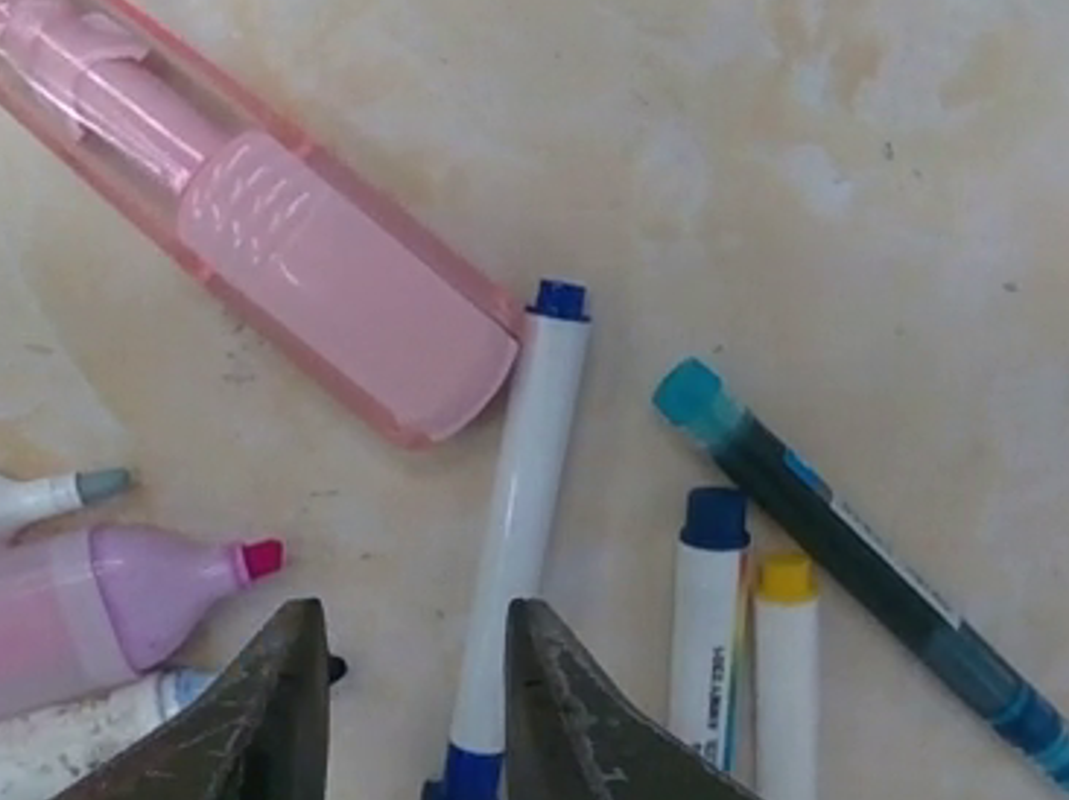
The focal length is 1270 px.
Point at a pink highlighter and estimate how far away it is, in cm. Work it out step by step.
Position in the image: (308, 252)
Edge pixels: (179, 261), (292, 127)
Size in pixels = sqrt((292 - 179)^2 + (261 - 127)^2) = 175 px
Physical size: about 2.3 cm
Distance from the camera = focal length * physical size / size in pixels = 1270 * 2.3 / 175 = 16.7 cm
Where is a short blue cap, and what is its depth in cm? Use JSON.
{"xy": [462, 795], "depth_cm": 19.2}
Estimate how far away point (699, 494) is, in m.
0.190
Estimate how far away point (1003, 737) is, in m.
0.202
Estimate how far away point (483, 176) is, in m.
0.182
